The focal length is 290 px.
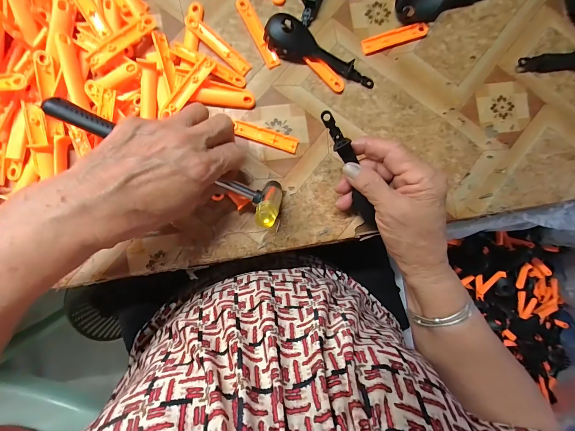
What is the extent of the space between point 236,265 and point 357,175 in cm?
22.1

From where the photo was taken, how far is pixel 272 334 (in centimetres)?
22.7

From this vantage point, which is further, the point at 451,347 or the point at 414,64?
the point at 414,64

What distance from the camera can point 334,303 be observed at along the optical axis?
0.299m

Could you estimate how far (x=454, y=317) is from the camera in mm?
267

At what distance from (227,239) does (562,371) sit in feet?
4.158

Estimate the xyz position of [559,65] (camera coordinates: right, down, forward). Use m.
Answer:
(0.315, -0.174, 0.332)

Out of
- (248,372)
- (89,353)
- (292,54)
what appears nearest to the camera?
(248,372)

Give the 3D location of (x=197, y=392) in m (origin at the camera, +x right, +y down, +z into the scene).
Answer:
(-0.060, 0.117, 0.189)

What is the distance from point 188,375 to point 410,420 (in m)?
0.147

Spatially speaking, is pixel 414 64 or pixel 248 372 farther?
pixel 414 64

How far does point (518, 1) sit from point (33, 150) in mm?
542

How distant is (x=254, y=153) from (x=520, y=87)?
1.032ft

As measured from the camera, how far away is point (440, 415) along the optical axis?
0.584 feet

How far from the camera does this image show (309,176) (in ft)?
0.994

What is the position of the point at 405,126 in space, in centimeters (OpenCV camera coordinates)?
(13.0, -9.8, 31.6)

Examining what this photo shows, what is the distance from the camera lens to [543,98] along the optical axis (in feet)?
1.090

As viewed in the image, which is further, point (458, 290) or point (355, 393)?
point (458, 290)

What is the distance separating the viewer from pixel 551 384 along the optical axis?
34.42 inches

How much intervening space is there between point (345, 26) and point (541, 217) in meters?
0.565

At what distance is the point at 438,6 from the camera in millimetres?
312

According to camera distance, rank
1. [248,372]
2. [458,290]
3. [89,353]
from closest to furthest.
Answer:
1. [248,372]
2. [458,290]
3. [89,353]

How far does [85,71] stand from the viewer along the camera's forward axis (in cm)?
27.5
